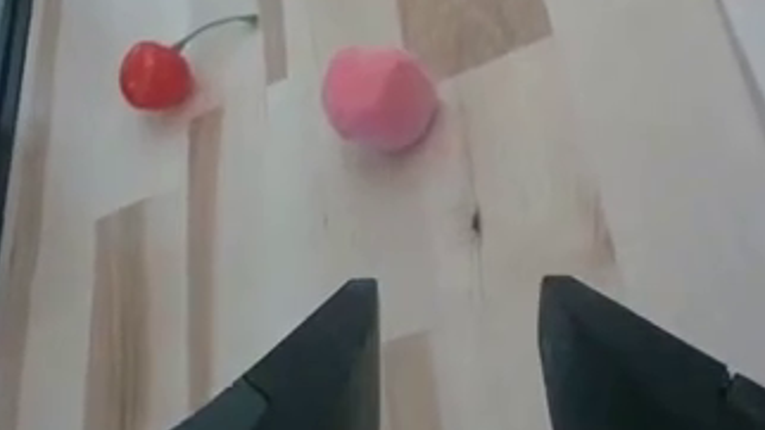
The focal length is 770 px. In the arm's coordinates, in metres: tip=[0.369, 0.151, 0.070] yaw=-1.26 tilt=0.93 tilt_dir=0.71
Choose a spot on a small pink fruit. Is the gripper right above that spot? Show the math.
Small pink fruit: pixel (376, 84)
Where the gripper would land: (605, 404)
Gap right in the picture ≈ -0.045 m
Gap up in the picture ≈ 0.085 m
Picture right, in the arm's axes = (cos(yaw), sin(yaw)) = (cos(-1.26), sin(-1.26)) = (0.306, -0.952)
Picture up, in the arm's axes = (-sin(yaw), cos(yaw)) = (0.952, 0.306)
Move = gap right · picture right + gap up · picture up = -0.045 · (0.306, -0.952) + 0.085 · (0.952, 0.306) = (0.067, 0.069) m
Goal = tip + move = (0.369, 0.151) + (0.067, 0.069) = (0.436, 0.220) m
Distance to move = √(0.067² + 0.069²) = 0.096 m
Lined up (within 0.02 m)? 0.096 ≥ 0.02, so no
